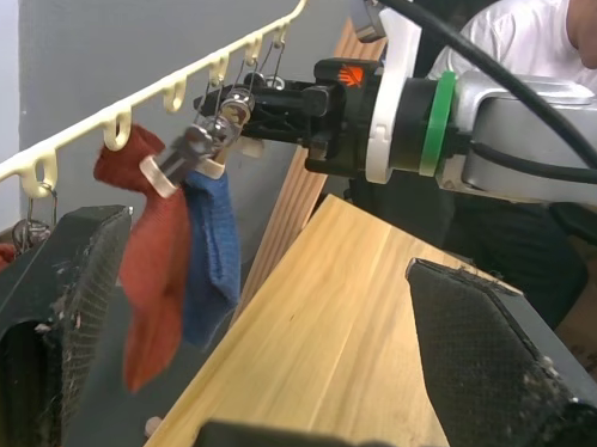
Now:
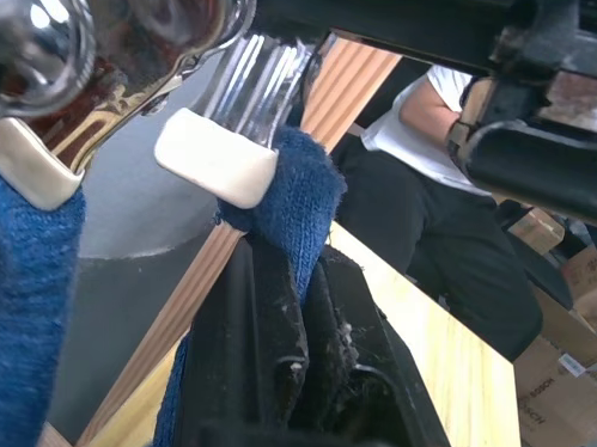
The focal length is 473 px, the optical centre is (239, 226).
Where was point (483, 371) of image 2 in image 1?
hidden
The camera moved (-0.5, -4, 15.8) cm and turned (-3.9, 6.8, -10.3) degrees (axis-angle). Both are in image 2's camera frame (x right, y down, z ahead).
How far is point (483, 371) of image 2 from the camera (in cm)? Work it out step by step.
Match in image 1: hidden, so can't triangulate
Depth ≈ 37.9 cm
